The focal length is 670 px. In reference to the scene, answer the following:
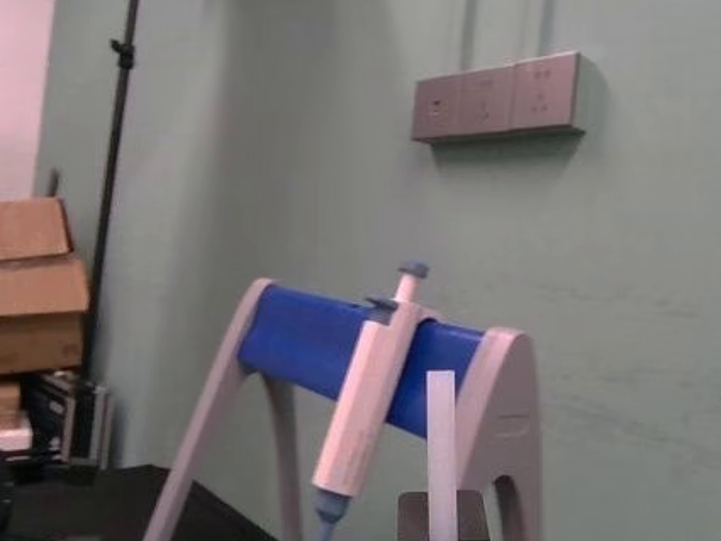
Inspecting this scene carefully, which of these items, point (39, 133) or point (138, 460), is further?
point (39, 133)

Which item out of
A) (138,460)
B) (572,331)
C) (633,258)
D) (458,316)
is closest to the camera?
(633,258)

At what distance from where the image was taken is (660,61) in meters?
0.72

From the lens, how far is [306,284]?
3.884ft

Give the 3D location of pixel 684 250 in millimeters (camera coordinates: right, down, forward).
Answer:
(339, -21, 677)

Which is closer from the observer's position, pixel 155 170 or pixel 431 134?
pixel 431 134

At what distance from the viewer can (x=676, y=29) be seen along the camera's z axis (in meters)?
0.70

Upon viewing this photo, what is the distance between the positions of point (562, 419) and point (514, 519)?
16.51 inches

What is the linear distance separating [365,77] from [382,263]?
0.32 metres

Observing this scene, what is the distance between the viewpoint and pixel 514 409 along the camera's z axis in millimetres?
362

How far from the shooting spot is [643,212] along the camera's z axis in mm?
716

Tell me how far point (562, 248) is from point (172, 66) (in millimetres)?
1258

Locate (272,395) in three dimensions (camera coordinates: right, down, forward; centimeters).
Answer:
(-7.8, 11.3, 60.6)

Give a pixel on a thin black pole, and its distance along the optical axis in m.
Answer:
(121,105), 1.185 m

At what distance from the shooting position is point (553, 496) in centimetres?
76.8

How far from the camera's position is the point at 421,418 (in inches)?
15.39

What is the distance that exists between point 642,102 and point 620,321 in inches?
9.72

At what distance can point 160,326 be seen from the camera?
5.319 feet
